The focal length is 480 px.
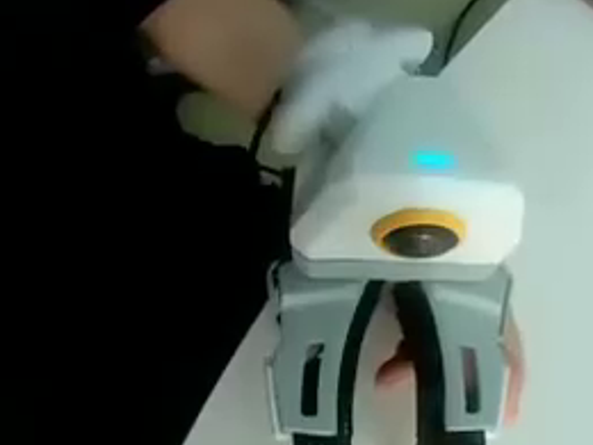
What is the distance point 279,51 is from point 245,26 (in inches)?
1.48

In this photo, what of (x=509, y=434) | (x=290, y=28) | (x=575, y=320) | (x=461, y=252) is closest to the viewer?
(x=461, y=252)

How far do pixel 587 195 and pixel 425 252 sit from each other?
0.206 metres

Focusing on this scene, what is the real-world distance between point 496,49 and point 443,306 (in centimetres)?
25.5

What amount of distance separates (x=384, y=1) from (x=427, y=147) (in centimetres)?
166.7

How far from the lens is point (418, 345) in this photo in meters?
0.179

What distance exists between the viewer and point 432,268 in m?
0.166

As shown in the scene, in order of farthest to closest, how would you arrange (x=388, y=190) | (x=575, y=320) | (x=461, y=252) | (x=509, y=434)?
1. (x=575, y=320)
2. (x=509, y=434)
3. (x=461, y=252)
4. (x=388, y=190)

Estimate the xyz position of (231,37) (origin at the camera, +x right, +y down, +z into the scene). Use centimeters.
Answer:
(-5.4, -13.6, 33.7)

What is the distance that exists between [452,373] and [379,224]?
0.069 metres

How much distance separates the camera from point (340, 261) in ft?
0.537

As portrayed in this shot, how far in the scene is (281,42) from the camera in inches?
13.02

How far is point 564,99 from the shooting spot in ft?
1.038

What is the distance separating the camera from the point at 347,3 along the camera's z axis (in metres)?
1.584

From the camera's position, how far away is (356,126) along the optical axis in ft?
0.456

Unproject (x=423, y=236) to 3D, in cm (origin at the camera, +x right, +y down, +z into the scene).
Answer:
(3.6, 0.4, 13.4)

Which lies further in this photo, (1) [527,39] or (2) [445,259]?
(1) [527,39]

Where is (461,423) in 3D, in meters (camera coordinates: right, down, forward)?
(0.057, 0.071, 0.154)

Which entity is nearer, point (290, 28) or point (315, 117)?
point (315, 117)

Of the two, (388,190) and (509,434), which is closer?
(388,190)

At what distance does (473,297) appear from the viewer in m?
0.175

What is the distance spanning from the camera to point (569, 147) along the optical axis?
296mm

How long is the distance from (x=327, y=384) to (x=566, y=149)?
24.2 centimetres
